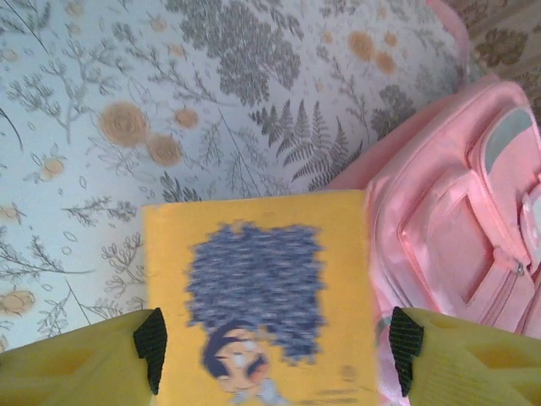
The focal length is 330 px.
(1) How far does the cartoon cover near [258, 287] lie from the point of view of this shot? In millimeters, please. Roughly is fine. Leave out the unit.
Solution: 207
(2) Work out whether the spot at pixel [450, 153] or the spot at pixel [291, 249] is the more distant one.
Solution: spot at pixel [450, 153]
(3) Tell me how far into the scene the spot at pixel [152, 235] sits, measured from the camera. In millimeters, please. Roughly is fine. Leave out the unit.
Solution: 219
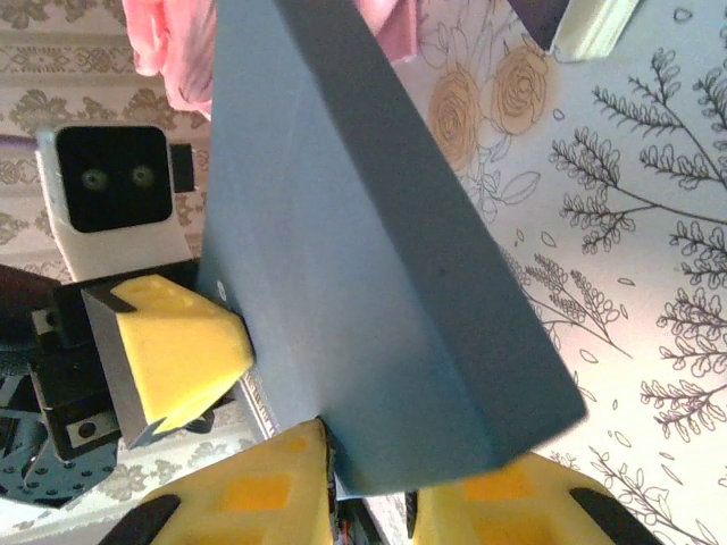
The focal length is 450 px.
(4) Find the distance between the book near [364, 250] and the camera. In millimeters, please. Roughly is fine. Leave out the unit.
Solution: 58
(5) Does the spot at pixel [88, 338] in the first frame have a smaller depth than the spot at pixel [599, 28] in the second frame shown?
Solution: yes
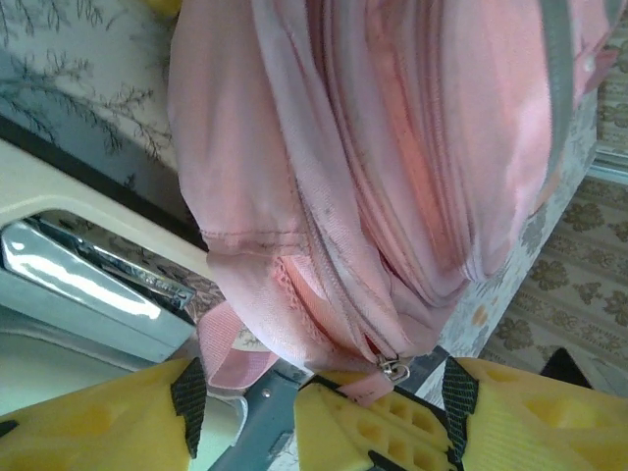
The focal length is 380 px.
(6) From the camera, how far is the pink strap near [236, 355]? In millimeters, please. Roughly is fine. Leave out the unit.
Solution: 229
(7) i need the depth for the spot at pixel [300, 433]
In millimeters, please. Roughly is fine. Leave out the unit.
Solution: 155
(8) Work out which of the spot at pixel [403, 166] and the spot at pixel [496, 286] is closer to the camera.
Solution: spot at pixel [403, 166]
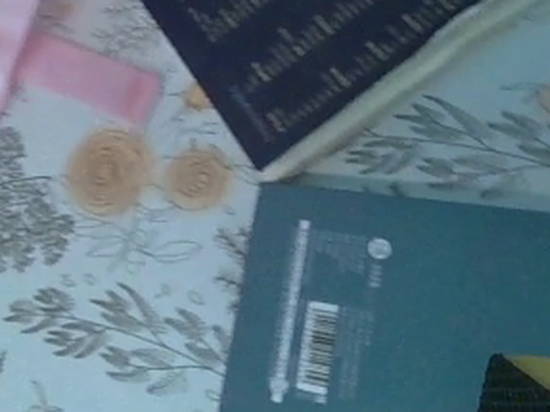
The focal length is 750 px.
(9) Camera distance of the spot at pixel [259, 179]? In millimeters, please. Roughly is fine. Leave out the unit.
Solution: 305
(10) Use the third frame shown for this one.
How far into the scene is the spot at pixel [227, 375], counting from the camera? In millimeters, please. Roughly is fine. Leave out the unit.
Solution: 224
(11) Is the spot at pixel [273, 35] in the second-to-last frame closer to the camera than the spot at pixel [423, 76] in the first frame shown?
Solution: yes
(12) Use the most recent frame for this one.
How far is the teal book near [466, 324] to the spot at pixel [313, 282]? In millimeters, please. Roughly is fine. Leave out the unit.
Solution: 52
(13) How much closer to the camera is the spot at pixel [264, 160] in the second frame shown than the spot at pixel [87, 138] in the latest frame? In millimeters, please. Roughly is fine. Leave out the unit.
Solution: 249
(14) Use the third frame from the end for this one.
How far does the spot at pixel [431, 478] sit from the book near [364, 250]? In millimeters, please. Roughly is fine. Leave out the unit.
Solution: 31
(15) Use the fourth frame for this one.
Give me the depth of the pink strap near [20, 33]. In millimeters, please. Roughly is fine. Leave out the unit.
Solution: 333
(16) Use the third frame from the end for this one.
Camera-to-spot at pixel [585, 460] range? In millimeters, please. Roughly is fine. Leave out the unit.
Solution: 137
